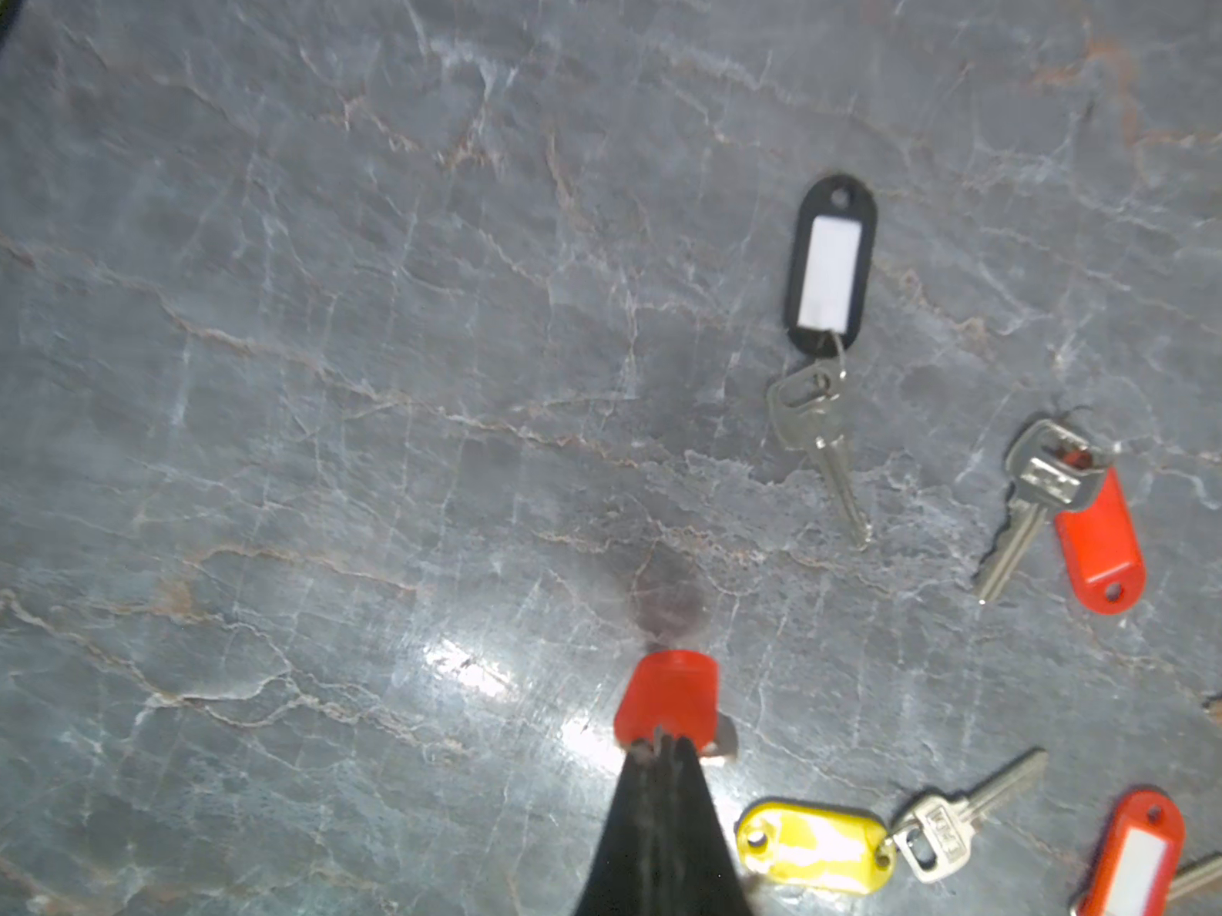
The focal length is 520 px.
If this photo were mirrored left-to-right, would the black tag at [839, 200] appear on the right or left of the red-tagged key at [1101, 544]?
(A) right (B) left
(A) right
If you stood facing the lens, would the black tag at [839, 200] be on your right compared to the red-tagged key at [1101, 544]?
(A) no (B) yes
(B) yes
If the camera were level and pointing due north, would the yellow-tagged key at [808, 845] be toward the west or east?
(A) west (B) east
(B) east
